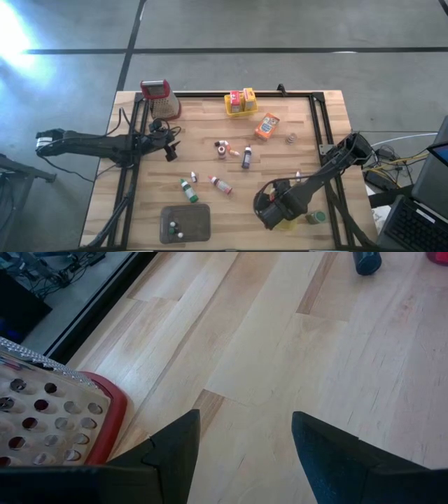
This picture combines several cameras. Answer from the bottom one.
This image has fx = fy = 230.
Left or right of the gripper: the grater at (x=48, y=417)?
left
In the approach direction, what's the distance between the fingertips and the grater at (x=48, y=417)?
4 cm
